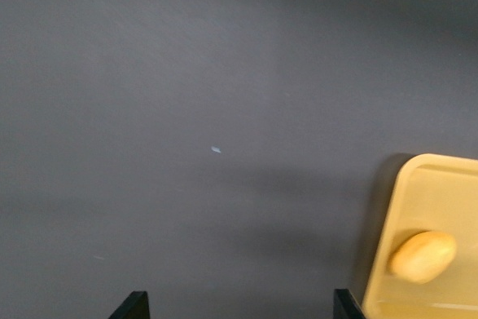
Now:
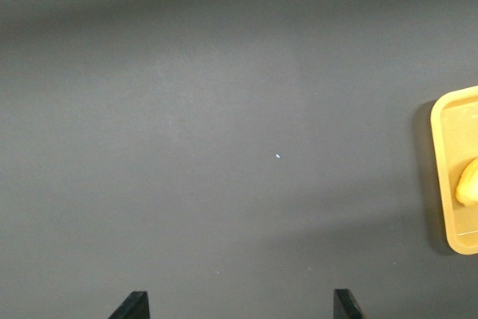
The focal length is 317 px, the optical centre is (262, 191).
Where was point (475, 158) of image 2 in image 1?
[425, 231]
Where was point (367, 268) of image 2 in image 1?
[272, 305]
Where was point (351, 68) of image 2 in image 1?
[337, 81]
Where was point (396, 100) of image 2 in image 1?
[371, 138]
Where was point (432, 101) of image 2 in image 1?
[407, 155]
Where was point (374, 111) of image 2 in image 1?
[343, 140]
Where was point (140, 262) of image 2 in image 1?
[0, 215]
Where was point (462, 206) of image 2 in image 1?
[392, 276]
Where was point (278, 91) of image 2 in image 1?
[243, 73]
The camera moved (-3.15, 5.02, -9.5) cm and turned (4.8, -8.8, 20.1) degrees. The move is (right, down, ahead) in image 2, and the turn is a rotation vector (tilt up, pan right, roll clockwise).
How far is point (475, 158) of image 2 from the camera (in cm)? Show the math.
Match in image 1: (425, 231)
Lens distortion: small
With the camera's turn undone = (425, 231) rotated by (-4.8, 8.8, -20.1) degrees = (502, 189)
Shift in y = 189 - 158 = 31 px
Pixels from centre = 189 - 191 = -2 px
Depth = (focal length · move down - pixels from centre · move ahead) / shift = (317 · 5.02 - (-2) · (-9.5)) / 31 = (1591.34 - 19) / 31 = 1572.34 / 31 = 50.7 cm
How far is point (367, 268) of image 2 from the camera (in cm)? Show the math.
Match in image 1: (272, 305)
Lens distortion: small
With the camera's turn undone = (272, 305) rotated by (-4.8, 8.8, -20.1) degrees = (368, 319)
Shift in y = 319 - 268 = 51 px
Pixels from centre = 319 - 191 = 128 px
Depth = (focal length · move down - pixels from centre · move ahead) / shift = (317 · 5.02 - 128 · (-9.5)) / 51 = (1591.34 - (-1216)) / 51 = 2807.34 / 51 = 55.0 cm
